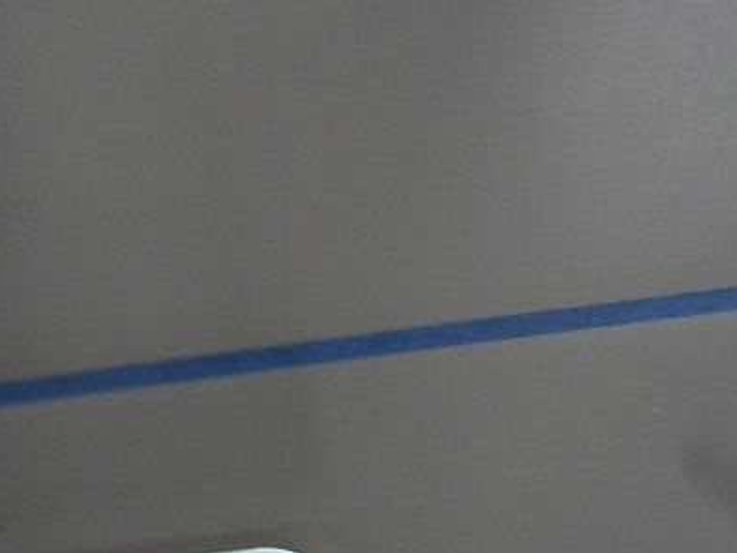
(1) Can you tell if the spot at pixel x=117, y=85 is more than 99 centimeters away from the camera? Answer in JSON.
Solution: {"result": false}
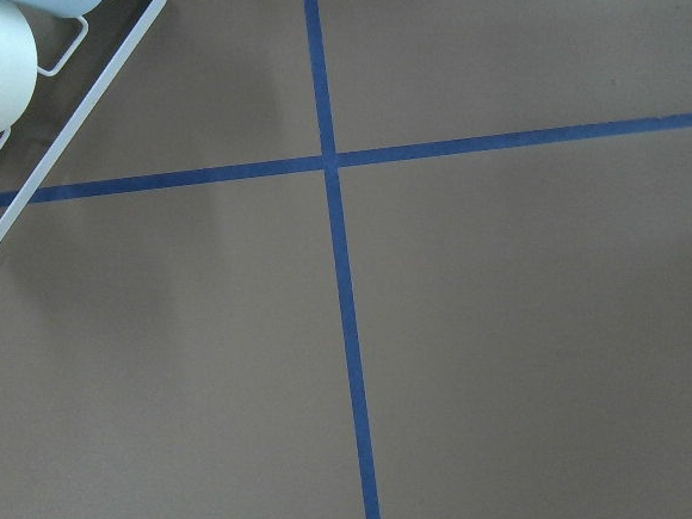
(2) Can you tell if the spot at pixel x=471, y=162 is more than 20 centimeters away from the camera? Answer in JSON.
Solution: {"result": true}
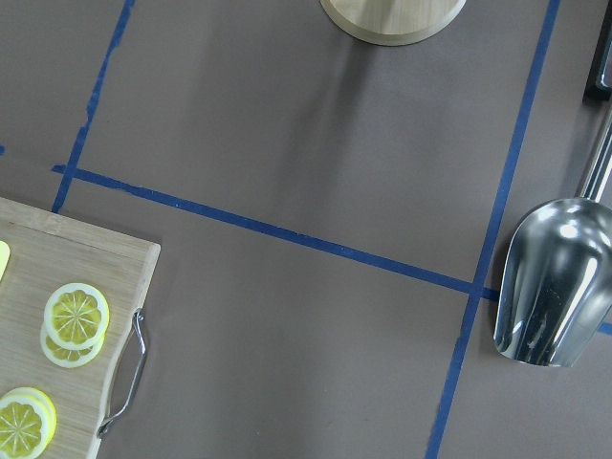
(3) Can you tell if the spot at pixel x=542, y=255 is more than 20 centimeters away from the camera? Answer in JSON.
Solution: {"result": true}
